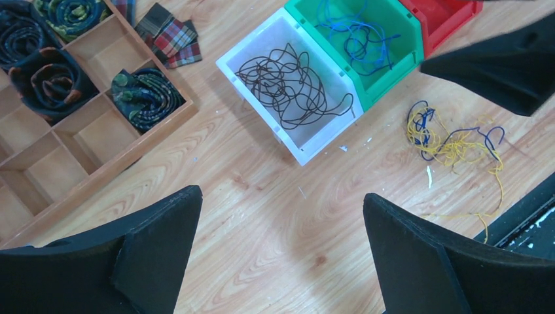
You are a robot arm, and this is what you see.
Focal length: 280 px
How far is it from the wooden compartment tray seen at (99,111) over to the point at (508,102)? 19.2 inches
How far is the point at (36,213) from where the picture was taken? 14.8 inches
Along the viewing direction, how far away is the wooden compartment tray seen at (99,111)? 16.5 inches
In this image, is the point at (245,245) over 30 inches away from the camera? no
